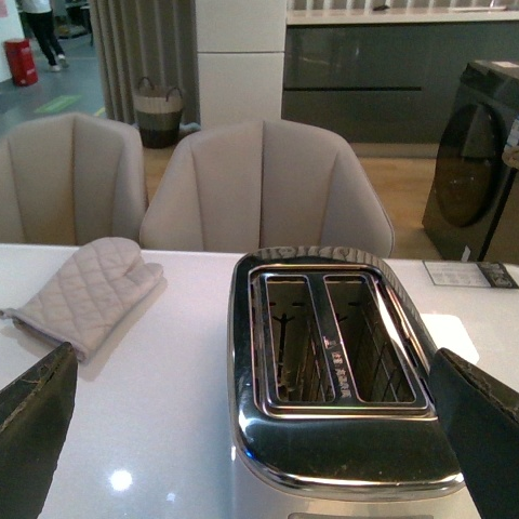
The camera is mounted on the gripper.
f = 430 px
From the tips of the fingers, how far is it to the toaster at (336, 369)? 8.6 inches
